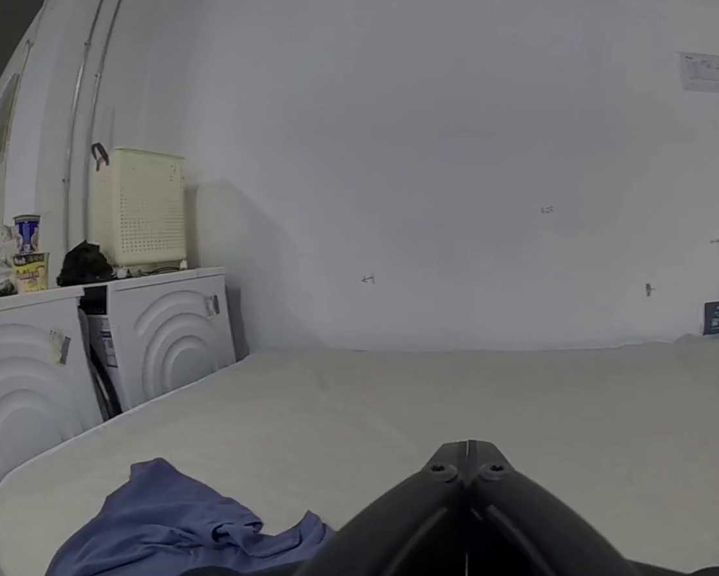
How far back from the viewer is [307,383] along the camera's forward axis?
1002 mm

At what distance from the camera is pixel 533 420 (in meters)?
0.624

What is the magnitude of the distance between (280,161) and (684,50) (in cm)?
165.2

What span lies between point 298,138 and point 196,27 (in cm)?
114.0

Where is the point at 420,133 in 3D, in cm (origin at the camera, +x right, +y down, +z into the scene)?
(19.8, -54.8, 123.2)

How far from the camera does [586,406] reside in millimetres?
625

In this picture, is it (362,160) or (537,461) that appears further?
(362,160)

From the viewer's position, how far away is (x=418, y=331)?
1307 millimetres

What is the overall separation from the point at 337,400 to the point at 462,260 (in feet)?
2.124

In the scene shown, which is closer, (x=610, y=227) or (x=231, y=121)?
(x=610, y=227)

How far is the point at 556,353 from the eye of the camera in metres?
0.979

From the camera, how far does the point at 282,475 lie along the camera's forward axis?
0.570m

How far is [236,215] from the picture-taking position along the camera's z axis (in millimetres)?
1617

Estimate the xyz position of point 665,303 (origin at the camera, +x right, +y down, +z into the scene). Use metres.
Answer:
(1.001, 0.058, 0.934)

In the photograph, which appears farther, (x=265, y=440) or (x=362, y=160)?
(x=362, y=160)

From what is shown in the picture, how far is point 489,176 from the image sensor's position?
45.20 inches

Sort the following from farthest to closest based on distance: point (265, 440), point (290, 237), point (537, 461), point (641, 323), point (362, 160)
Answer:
1. point (290, 237)
2. point (362, 160)
3. point (641, 323)
4. point (265, 440)
5. point (537, 461)

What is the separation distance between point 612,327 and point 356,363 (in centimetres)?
85.5

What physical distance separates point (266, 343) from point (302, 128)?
909 mm

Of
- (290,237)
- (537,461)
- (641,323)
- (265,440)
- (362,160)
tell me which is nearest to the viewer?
(537,461)

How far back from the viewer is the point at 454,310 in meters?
1.245

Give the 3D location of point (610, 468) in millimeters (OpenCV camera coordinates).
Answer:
(352, 278, 417)

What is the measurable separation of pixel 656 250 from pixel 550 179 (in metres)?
0.443
